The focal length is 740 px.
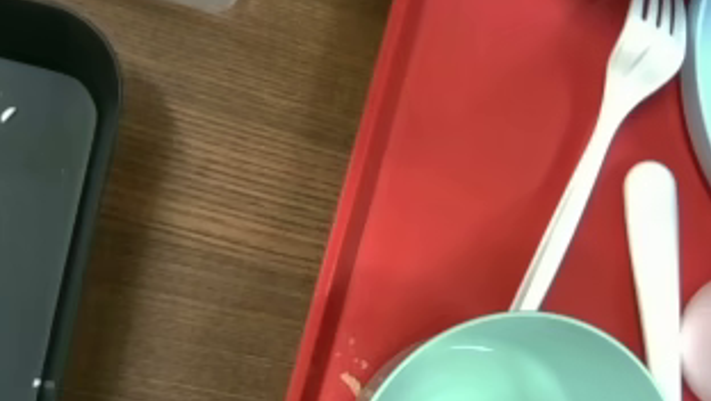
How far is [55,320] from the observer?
24.3cm

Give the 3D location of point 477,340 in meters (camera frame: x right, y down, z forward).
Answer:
(0.043, 0.051, 0.272)

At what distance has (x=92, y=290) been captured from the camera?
0.253 meters

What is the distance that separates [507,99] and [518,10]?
3.5cm

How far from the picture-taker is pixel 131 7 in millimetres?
267

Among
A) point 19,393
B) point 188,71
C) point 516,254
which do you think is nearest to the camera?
point 19,393

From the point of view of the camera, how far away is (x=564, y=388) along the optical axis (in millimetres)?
282

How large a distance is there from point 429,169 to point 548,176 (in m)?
0.049

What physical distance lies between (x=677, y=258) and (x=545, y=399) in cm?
8.3

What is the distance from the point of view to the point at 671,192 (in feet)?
1.028

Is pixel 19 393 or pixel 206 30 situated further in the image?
pixel 206 30

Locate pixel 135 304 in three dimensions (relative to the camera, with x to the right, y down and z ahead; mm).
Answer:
(-79, 37, 257)

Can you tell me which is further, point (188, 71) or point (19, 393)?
point (188, 71)

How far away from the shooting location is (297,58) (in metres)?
0.282

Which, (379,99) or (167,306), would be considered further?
(379,99)

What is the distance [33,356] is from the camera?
242 mm

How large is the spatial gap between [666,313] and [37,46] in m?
0.257

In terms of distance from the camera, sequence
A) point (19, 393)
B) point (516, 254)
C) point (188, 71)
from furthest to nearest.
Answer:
point (516, 254)
point (188, 71)
point (19, 393)

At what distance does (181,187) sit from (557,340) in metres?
0.142

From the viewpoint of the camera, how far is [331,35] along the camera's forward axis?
287 millimetres

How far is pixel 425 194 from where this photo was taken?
11.33 inches

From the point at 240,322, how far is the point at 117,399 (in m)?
0.052

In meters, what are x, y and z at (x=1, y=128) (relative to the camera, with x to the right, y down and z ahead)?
(-0.123, -0.025, 0.246)
